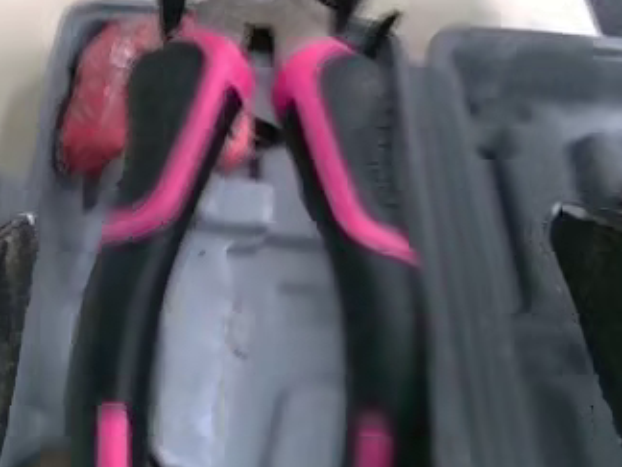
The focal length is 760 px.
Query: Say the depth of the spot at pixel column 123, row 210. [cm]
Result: 11.4 centimeters.
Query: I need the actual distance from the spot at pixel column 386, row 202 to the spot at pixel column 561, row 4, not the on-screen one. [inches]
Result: About 9.0 inches, straight-line.
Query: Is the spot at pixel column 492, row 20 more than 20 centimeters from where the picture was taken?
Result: Yes.
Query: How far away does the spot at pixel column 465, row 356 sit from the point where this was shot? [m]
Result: About 0.207 meters from the camera.
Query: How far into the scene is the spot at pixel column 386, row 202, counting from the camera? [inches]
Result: The depth is 4.7 inches.
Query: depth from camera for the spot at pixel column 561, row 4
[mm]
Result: 311 millimeters from the camera.
